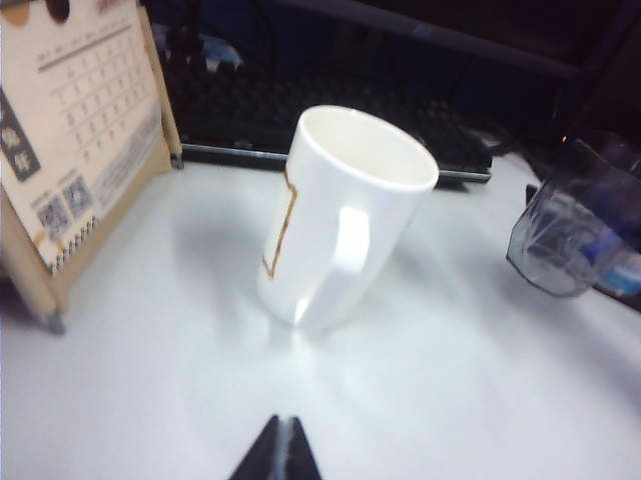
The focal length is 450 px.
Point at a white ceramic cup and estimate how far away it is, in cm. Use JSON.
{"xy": [359, 175], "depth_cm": 21.8}
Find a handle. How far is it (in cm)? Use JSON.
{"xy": [314, 309], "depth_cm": 24.5}
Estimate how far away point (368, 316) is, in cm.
32.5
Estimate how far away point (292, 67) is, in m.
0.59
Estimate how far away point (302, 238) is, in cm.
25.0
